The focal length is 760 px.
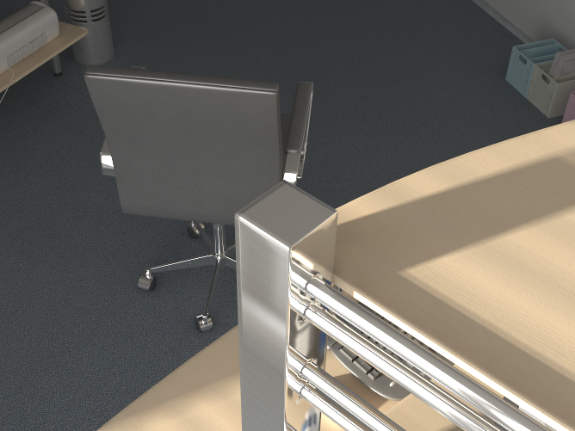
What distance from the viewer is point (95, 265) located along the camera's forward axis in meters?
2.85

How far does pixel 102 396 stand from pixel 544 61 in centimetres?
255

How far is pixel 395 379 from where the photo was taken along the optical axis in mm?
744

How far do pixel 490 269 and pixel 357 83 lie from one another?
309cm

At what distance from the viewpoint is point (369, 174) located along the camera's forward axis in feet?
10.7

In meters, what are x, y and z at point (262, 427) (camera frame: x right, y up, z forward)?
(-0.03, -0.26, 0.95)

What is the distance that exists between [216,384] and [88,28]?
2491mm

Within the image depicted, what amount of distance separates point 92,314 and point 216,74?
161 cm

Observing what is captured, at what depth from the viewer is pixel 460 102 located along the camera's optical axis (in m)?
3.70

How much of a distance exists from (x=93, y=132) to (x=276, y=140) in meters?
1.69

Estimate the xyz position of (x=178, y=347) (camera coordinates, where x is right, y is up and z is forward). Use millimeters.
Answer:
(-363, -438, 2577)

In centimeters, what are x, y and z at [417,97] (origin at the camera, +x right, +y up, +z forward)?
(64, 58, 373)

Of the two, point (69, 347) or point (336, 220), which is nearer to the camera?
point (336, 220)

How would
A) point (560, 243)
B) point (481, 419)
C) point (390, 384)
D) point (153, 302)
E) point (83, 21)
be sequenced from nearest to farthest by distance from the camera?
point (481, 419) < point (560, 243) < point (390, 384) < point (153, 302) < point (83, 21)

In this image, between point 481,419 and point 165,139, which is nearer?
point 481,419

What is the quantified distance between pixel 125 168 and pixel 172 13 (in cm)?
236

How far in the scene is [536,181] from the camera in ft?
3.05

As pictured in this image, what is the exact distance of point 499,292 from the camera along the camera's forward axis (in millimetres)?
793

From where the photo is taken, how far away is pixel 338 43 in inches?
162

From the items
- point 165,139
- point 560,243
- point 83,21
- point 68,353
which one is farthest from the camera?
point 83,21

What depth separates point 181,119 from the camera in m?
1.98

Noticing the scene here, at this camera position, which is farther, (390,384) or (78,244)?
(78,244)

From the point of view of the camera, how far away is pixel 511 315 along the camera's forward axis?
2.53 feet
